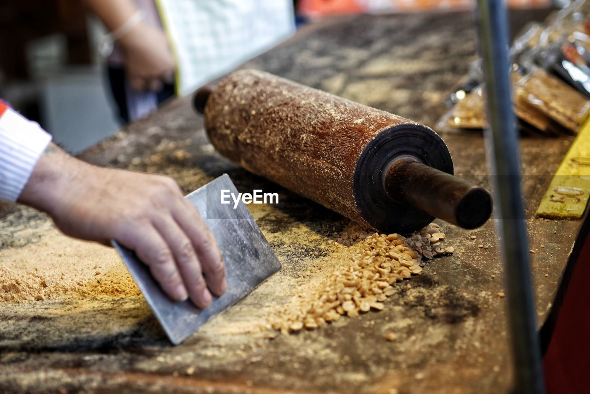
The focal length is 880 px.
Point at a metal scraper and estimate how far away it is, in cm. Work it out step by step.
Pixel: (236, 261)
Edge pixels: (160, 324), (250, 214)
Span in pixels = √((250 - 160)² + (324 - 214)²) = 142 px
Physical span ≈ 12.1 cm
Distance from the camera = focal length · physical span / span in pixels = 880 · 12.1 / 142 = 75.0 cm
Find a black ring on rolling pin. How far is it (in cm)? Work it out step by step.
Pixel: (379, 168)
Edge pixels: (373, 227), (419, 125)
Span in pixels = √((419 - 373)² + (227 - 125)²) = 112 px
Physical span ≈ 10.2 cm
Distance from the camera = focal length · physical span / span in pixels = 880 · 10.2 / 112 = 80.1 cm
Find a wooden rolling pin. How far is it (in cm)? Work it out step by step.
Pixel: (338, 153)
Edge pixels: (196, 96), (489, 214)
Span in pixels = √((489 - 196)² + (214 - 96)²) = 316 px
Physical span ≈ 29.5 cm
Distance from the camera = focal length · physical span / span in pixels = 880 · 29.5 / 316 = 82.2 cm
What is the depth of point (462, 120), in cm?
108.4
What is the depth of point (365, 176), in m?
0.800
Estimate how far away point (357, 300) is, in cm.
72.0
